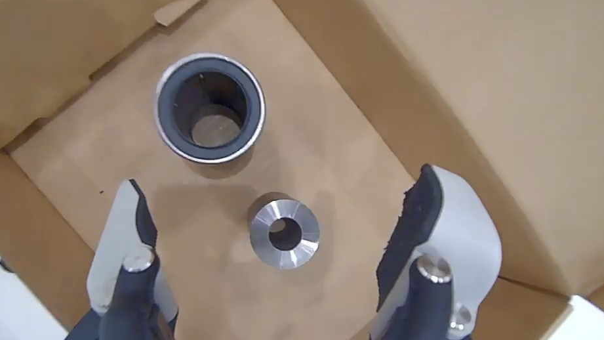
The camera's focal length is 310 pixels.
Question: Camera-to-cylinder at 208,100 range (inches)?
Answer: 6.9 inches

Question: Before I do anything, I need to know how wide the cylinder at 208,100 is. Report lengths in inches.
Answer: 1.9 inches

